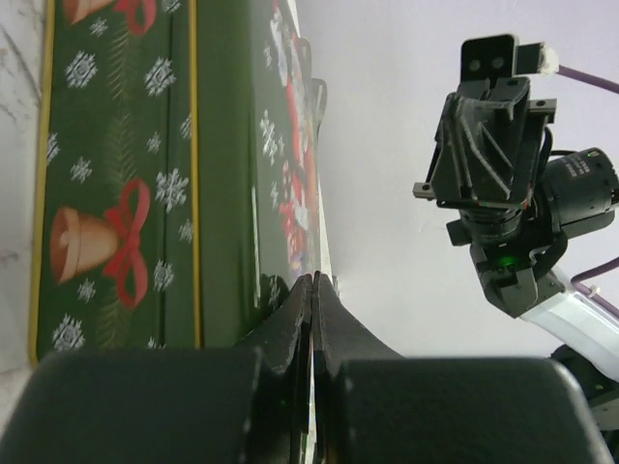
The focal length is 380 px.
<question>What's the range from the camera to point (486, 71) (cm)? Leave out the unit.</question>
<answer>30.6</answer>
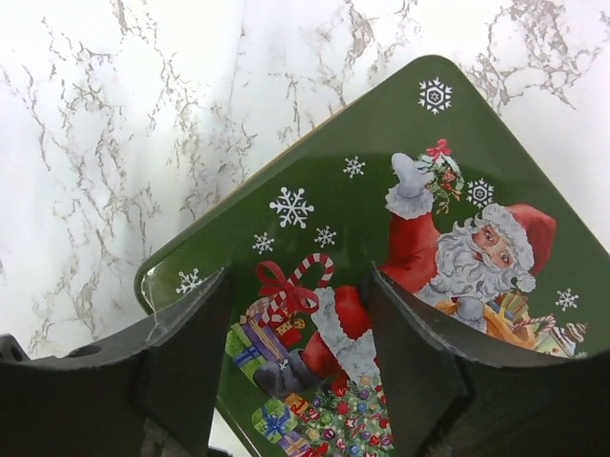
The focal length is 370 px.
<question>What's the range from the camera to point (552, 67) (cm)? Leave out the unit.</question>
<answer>21.0</answer>
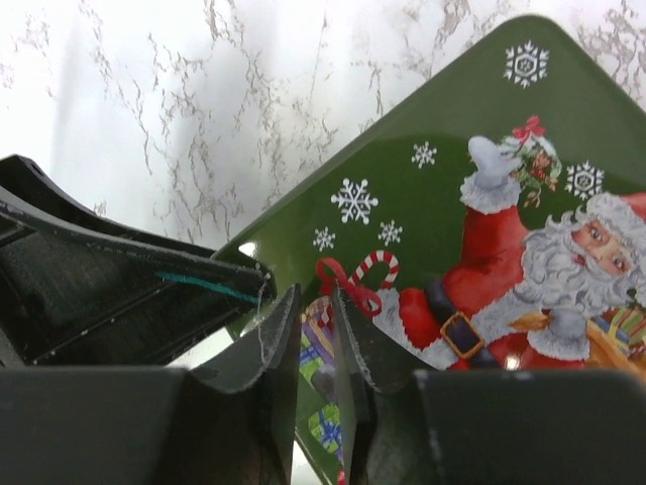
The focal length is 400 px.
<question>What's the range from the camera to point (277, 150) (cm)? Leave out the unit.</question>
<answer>23.7</answer>
